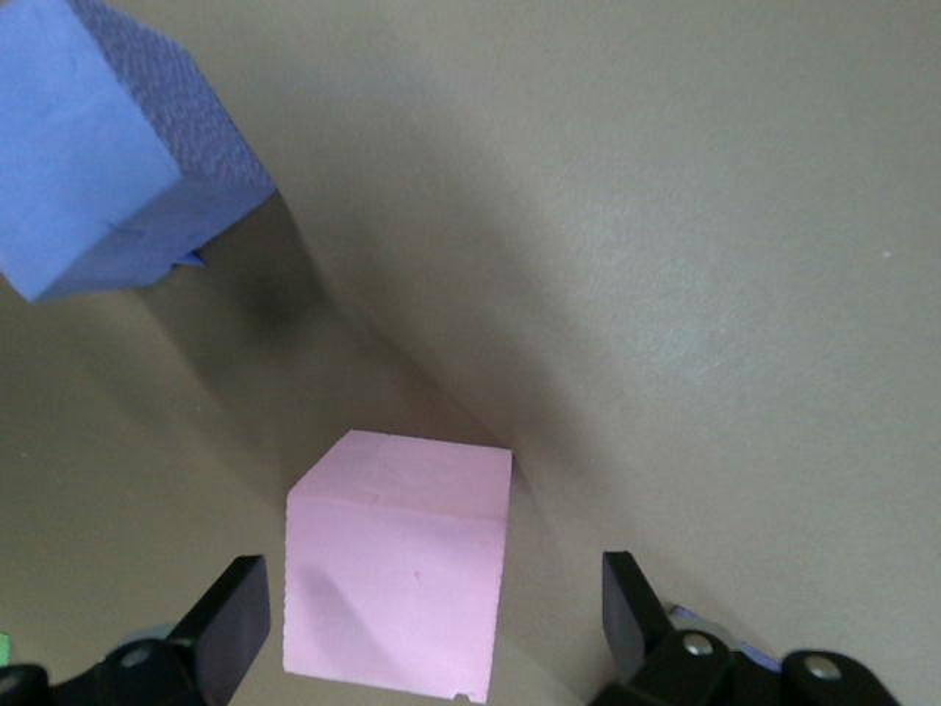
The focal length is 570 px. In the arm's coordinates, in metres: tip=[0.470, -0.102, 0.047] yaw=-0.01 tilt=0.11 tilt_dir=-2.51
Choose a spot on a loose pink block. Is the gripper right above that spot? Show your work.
Loose pink block: pixel (399, 575)
Going straight down, the gripper lands at: (436, 562)
Offset right in the image ≈ -0.009 m
Offset up in the image ≈ 0.000 m
Image right, in the arm's axes = (cos(yaw), sin(yaw)) = (cos(-0.01), sin(-0.01)) = (1.000, -0.010)
Image up, in the arm's axes = (-sin(yaw), cos(yaw)) = (0.010, 1.000)
Move = offset right × image right + offset up × image up = -0.009 × (1.000, -0.010) + 0.000 × (0.010, 1.000) = (-0.009, 0.000) m
Goal = tip + move = (0.470, -0.102) + (-0.009, 0.000) = (0.461, -0.102) m
Distance to move = √((-0.009)² + 0.000²) = 0.009 m
Lined up (within 0.02 m)? 0.009 < 0.02, so yes
